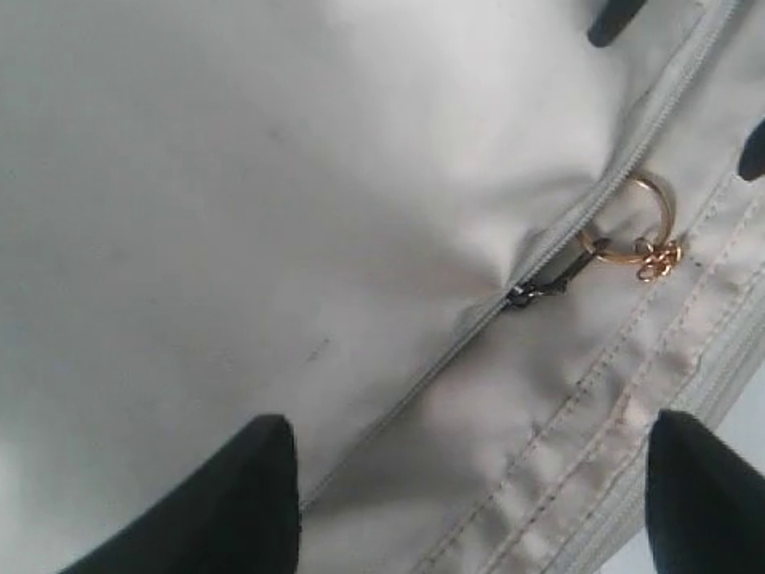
Input: how far left or right do the fingers have to go to be in line with the bag near [273, 152]
[A] right by 5.0 cm [B] left by 5.0 cm
Output: [B]
Input: Tell me whether the jaws would still fall short of the bag near [273, 152] once pushed 20 cm along their axis.
[A] Yes [B] No
Output: [B]
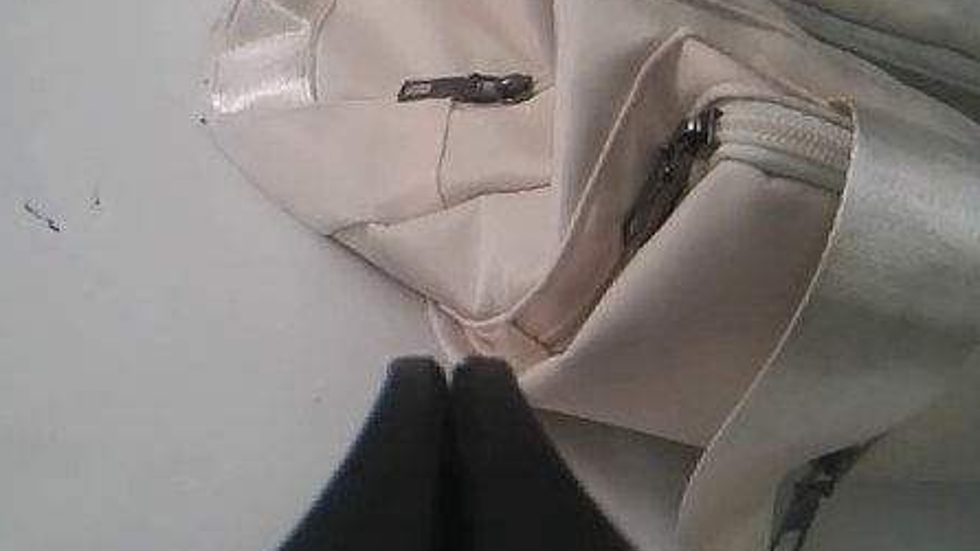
Input: how far left or right do the fingers have to go to be in line with the bag near [706, 53]
[A] left by 5.5 cm [B] right by 5.5 cm
Output: [B]
Input: Tell me whether the jaws would still fall short of the bag near [706, 53] once pushed 15 cm along their axis.
[A] No [B] Yes
Output: [A]
